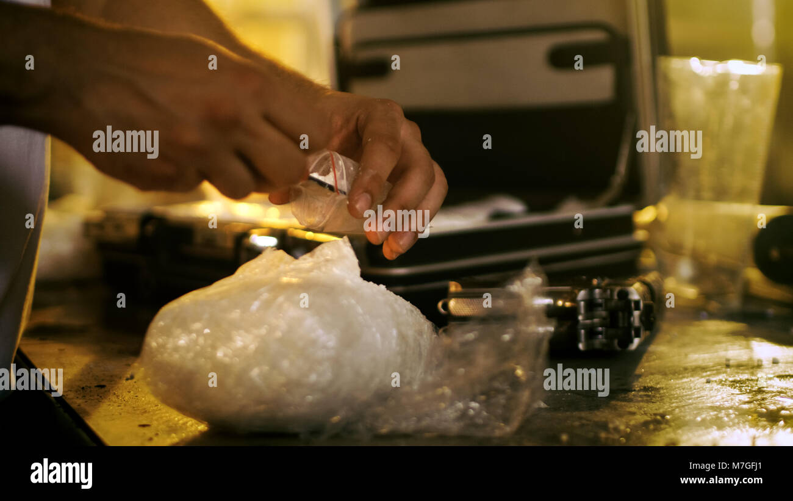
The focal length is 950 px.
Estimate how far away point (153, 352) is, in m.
0.62
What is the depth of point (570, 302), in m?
0.75
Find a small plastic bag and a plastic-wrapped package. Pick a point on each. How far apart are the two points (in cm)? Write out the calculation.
Small plastic bag: at (327, 194), depth ≈ 70.2 cm
Plastic-wrapped package: at (338, 353), depth ≈ 60.9 cm
Difference across the image ≈ 10.7 cm
Depth difference = 70.2 − 60.9 = 9.3 cm
Distance = √(difference across the image² + depth difference²) = √(10.7² + 9.3²) = 14.2 cm
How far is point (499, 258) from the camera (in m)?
0.94
